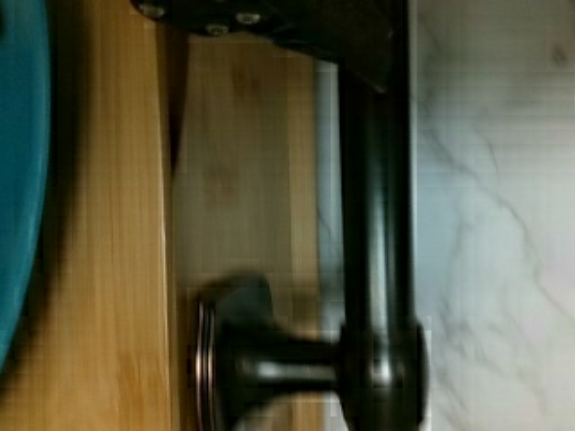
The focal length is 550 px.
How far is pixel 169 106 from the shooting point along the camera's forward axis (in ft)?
0.449

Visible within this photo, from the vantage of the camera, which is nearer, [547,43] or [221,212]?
[221,212]

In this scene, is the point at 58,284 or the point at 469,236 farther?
the point at 469,236

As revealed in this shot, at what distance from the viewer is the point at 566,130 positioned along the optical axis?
21.7cm

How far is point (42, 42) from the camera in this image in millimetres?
115

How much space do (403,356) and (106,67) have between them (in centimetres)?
10.8

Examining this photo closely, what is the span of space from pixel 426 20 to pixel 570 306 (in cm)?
13.4

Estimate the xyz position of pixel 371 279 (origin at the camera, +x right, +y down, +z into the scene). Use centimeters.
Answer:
(2.4, 1.8, 15.6)

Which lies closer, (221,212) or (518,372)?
(221,212)

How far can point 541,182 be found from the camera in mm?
221

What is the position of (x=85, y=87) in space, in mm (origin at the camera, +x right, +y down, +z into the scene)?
(-48, -31, 136)

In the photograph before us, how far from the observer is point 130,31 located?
0.132 metres

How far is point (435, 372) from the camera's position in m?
0.238

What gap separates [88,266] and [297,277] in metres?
0.107

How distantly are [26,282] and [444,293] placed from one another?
16.9cm

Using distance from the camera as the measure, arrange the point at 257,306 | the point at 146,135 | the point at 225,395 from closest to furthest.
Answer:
the point at 146,135 → the point at 225,395 → the point at 257,306

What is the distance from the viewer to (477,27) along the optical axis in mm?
227

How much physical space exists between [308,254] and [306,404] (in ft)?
0.209

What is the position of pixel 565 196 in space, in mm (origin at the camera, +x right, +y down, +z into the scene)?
(113, -8, 218)

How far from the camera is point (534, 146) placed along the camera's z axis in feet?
0.726

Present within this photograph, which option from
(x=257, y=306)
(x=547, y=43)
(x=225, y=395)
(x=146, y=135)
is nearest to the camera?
(x=146, y=135)

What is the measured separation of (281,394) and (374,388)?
2.8cm

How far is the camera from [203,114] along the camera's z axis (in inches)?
6.32
